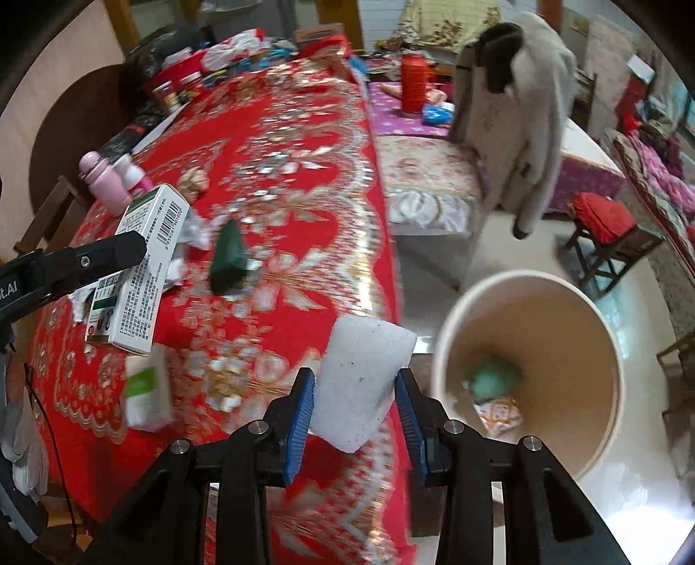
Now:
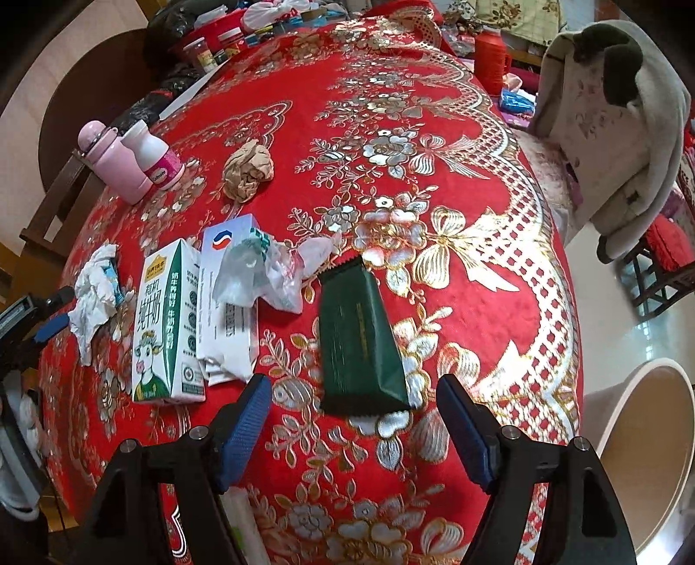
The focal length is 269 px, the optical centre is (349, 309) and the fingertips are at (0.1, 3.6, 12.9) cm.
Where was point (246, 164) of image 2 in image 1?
[189, 181]
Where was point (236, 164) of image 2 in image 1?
[184, 182]
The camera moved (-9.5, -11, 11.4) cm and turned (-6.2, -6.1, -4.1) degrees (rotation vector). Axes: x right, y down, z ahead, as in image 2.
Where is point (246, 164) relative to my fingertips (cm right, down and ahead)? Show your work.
In image 1: (189, 181)
Lens distortion: too large to triangulate
Depth ≈ 20.0 cm
Right of the camera ≈ -9.1 cm
Down from the camera ≈ -12.8 cm
From the fingertips = (right, down, depth) − fingertips = (-9.1, -12.8, 20.0) − (0.1, 3.6, 12.9) = (-9.2, -16.4, 7.1) cm
If I closed now, would that point be between the fingertips? no
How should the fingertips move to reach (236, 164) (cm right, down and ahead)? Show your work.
In image 1: (184, 182)
Lens distortion: too large to triangulate
Depth ≈ 19.6 cm
Right of the camera ≈ -9.9 cm
Down from the camera ≈ -12.7 cm
From the fingertips = (right, down, depth) − fingertips = (-9.9, -12.7, 19.6) − (0.1, 3.6, 12.9) = (-10.0, -16.3, 6.7) cm
If I closed now, would that point be between the fingertips? no
